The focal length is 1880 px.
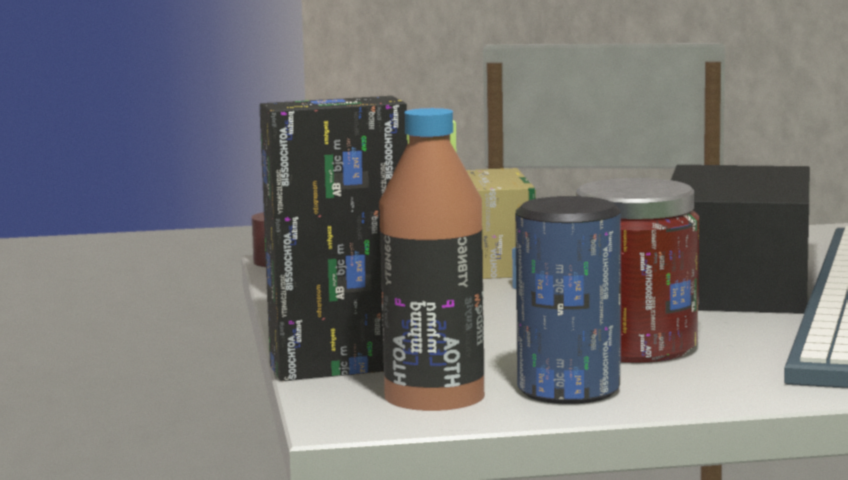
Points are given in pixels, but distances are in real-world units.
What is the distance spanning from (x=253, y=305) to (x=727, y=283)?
36.2 cm

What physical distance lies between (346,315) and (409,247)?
0.360ft

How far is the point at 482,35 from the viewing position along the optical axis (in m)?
5.889

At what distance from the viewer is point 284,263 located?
122.4 centimetres

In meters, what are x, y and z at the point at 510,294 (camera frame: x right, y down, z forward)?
(0.067, 0.042, 1.460)

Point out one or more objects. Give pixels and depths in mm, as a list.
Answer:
- jar (655, 266): 1246 mm

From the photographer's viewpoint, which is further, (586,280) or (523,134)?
(523,134)

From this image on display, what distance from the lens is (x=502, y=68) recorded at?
10.832 feet

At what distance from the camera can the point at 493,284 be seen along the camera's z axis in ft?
4.898

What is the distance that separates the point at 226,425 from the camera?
3974 millimetres

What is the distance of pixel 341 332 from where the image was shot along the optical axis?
124.4 centimetres

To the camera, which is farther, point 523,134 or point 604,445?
point 523,134

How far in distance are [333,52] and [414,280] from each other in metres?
5.452

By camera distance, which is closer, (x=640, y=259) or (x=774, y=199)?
(x=640, y=259)

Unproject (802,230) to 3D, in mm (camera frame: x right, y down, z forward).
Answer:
(276, -7, 1369)

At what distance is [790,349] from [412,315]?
0.291 metres

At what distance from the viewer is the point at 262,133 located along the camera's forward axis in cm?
123.3

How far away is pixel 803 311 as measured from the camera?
1.381 m
